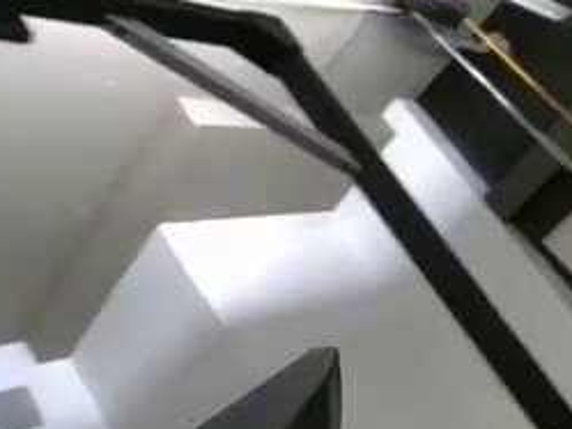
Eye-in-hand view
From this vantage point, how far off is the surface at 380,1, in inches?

128.2in.

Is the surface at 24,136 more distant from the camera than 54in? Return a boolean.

True

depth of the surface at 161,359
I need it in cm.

363.6cm.

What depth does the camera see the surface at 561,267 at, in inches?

138.1in.

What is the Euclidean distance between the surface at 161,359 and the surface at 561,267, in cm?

197.0cm.

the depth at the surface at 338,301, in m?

3.626m.

